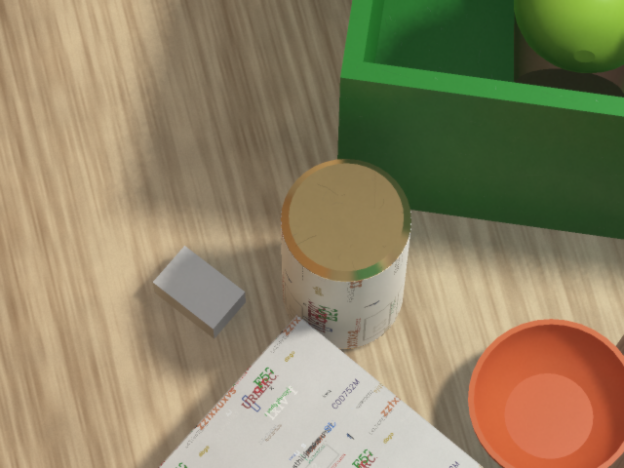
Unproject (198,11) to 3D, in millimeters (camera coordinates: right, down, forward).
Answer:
(-65, -127, 1452)

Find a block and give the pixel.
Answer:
(199, 292)

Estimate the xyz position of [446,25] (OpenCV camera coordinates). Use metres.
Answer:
(0.076, -0.118, 1.446)

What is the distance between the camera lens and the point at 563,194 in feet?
4.448

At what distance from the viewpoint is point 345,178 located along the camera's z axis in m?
1.287

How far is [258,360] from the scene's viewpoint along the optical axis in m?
1.329

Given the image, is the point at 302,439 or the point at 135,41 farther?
the point at 135,41

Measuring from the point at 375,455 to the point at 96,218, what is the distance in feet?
0.718

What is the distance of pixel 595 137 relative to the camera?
4.190 feet

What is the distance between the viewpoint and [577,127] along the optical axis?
126.8 cm

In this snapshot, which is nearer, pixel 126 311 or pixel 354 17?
pixel 354 17

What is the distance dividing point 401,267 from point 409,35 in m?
0.193

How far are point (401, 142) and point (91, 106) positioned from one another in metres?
0.205

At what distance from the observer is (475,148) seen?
4.311 feet

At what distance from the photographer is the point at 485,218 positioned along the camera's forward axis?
1407 millimetres

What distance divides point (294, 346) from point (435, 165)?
121 mm

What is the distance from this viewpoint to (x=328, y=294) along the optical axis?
1.296m

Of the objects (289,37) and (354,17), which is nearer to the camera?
(354,17)

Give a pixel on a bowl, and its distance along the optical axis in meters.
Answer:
[549,397], 1.370 meters
